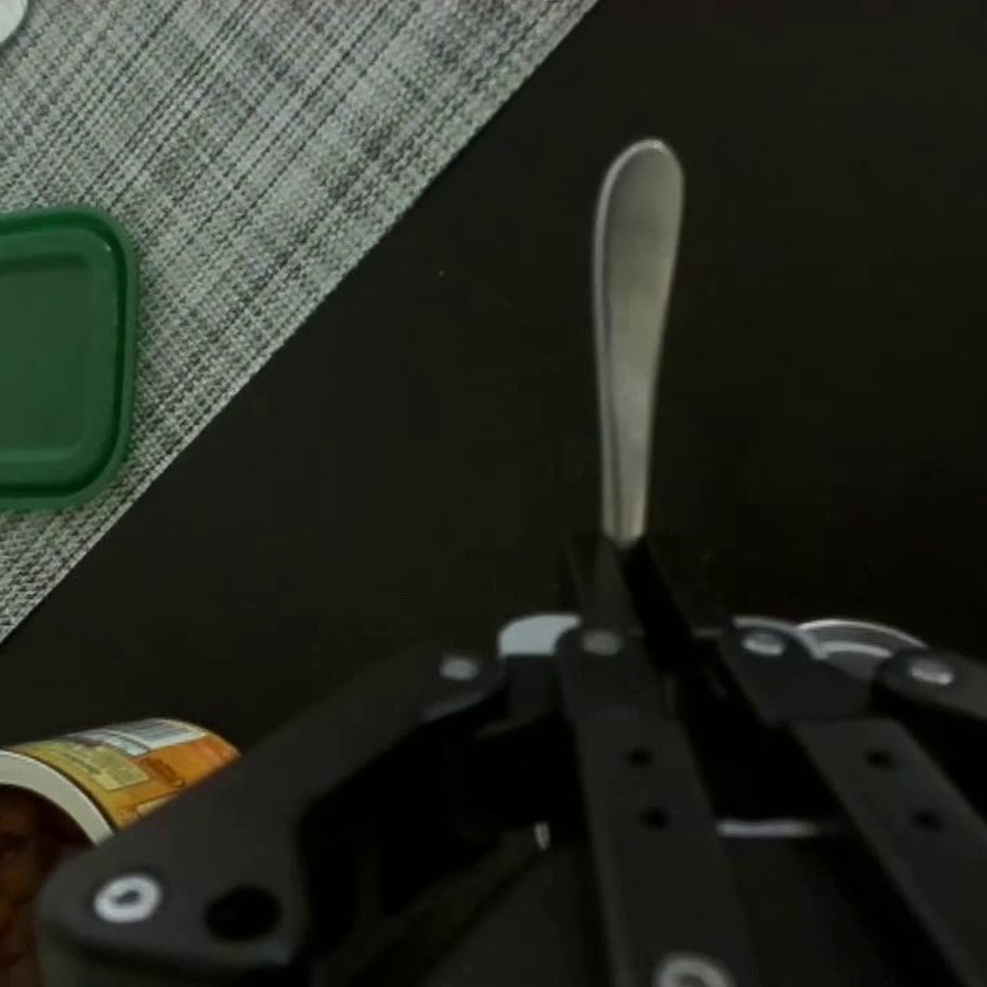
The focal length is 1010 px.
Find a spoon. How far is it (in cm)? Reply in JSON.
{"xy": [638, 300], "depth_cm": 16.8}
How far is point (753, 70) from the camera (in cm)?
23.5
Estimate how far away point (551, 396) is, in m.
0.249
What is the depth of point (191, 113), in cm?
29.9
